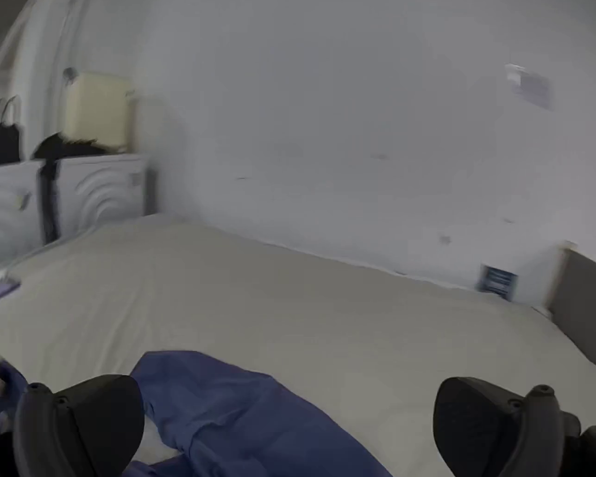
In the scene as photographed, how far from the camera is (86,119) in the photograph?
1034mm

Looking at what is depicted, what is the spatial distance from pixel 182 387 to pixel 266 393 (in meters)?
0.14

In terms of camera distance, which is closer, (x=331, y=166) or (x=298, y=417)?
(x=298, y=417)

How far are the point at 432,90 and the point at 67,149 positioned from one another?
1.64 metres

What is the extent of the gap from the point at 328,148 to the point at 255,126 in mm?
380

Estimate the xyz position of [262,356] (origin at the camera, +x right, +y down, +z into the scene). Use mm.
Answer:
(-67, 222, 460)

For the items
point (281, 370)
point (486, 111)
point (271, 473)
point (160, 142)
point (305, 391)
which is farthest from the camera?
point (160, 142)

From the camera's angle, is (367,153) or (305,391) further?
(367,153)

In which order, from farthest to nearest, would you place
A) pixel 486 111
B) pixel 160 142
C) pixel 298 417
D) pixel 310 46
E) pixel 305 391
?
pixel 160 142 → pixel 310 46 → pixel 486 111 → pixel 305 391 → pixel 298 417

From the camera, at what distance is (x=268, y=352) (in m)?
0.47

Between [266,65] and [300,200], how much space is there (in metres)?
0.69

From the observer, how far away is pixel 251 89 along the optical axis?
1155 mm

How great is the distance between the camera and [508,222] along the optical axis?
89.9 cm

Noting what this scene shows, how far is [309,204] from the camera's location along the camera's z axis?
1185mm

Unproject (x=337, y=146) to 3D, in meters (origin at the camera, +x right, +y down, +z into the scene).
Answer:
(0.171, -0.401, 1.093)

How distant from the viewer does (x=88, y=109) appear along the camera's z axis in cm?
101.9

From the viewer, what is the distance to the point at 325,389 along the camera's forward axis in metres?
0.40

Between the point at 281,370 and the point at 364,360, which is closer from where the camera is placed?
the point at 281,370

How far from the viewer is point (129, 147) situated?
4.940 ft

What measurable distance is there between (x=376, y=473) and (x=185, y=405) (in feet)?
0.95

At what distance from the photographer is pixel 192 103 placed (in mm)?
1278

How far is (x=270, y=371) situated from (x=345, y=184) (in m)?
0.87

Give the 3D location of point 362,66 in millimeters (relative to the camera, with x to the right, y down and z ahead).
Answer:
(284, -753, 975)
